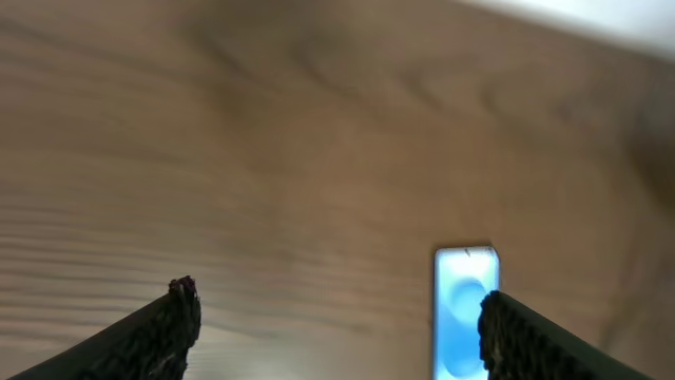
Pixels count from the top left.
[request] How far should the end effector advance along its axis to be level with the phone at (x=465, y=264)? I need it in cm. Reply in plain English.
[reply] About 20.0 cm, forward only.
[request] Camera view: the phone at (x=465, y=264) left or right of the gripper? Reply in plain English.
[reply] Easy: right.
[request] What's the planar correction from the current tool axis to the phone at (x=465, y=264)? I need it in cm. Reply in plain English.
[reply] It's 12.4 cm right and 14.1 cm down.
